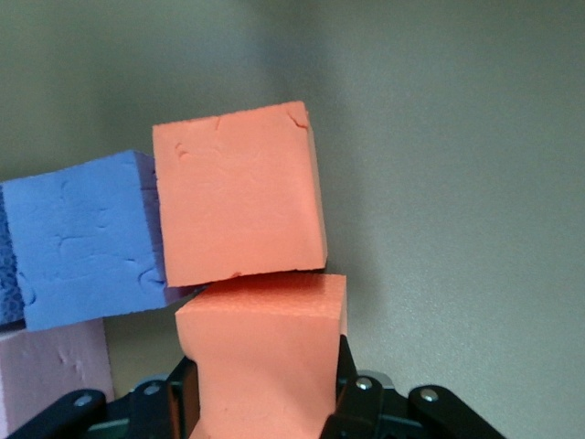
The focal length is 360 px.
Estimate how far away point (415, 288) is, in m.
0.18
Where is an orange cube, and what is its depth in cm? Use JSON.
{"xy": [265, 358], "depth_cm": 12.0}
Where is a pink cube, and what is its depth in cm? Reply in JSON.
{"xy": [51, 369], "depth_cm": 16.0}
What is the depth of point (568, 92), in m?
0.17
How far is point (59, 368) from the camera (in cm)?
16.4
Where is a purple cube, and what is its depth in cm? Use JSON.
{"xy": [88, 237], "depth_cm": 13.6}
